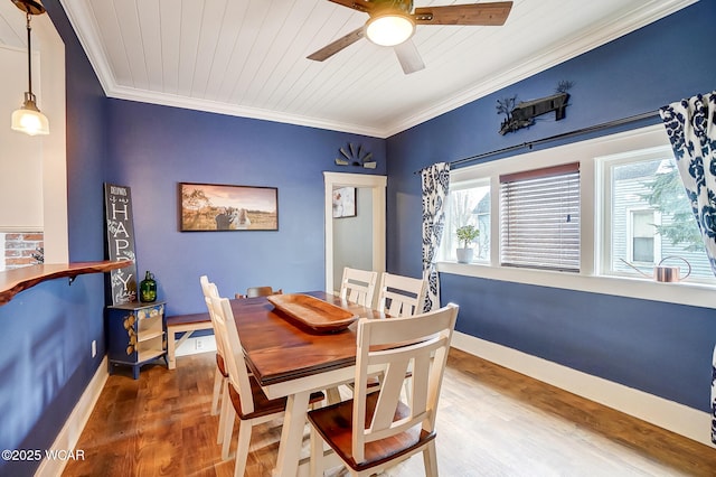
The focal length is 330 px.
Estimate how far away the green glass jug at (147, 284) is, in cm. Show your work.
Endpoints: (147, 270), (147, 302)
Actual size ≈ 31.9 cm
Size in the image = 302 - 270 = 32 px
Depth = focal length × actual size / size in the image = 330 × 31.9 / 32 = 329.0 cm
